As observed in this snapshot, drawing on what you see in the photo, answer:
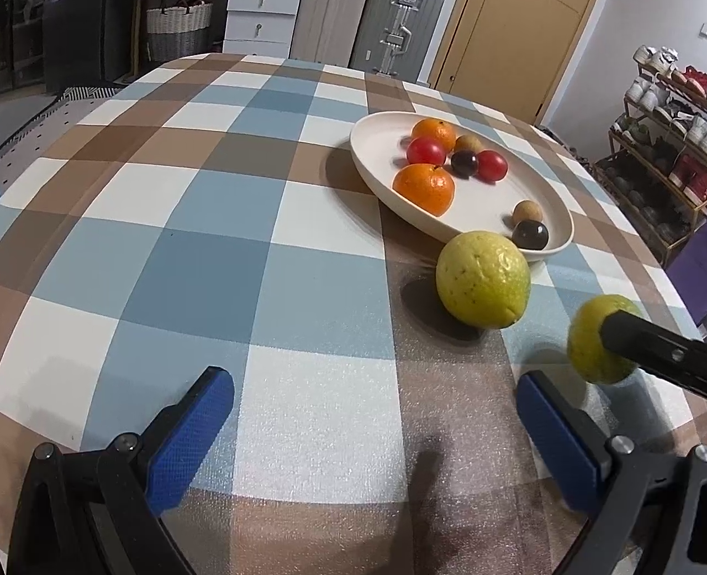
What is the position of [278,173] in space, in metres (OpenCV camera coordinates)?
(-0.054, -0.081, 0.230)

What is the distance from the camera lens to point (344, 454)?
121 mm

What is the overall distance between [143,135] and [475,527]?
349mm

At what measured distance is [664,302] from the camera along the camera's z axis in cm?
25.5

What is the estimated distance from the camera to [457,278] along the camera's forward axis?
153 millimetres

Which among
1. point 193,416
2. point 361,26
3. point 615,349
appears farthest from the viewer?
point 361,26

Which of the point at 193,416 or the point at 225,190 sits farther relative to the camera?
the point at 225,190

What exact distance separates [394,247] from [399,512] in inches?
5.78

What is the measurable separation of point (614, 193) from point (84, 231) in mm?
1858

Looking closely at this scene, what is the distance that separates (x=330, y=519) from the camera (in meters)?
0.103

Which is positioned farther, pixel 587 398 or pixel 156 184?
pixel 156 184

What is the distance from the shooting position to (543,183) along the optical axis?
28.2 cm

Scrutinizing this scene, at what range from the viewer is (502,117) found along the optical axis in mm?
508

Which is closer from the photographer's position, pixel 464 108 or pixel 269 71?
pixel 269 71

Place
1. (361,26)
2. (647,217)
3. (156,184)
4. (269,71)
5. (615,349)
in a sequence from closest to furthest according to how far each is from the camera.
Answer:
(615,349), (156,184), (269,71), (647,217), (361,26)

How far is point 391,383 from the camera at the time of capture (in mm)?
146

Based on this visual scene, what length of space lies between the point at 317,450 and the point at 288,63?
0.521 metres

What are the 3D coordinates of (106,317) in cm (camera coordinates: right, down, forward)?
(-11.8, 1.5, 13.0)

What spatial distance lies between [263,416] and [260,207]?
12.9 centimetres

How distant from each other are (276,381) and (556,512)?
14.4cm

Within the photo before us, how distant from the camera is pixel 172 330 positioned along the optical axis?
0.137 m

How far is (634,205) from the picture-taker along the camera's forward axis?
1.145 m

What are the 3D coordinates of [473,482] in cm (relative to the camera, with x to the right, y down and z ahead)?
(4.9, 8.4, 12.0)
